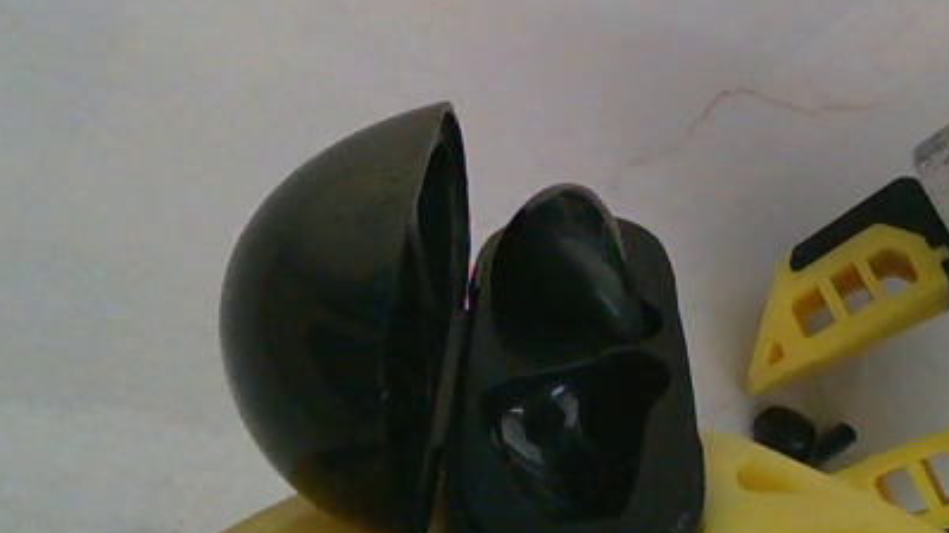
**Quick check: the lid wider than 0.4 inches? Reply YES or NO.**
YES.

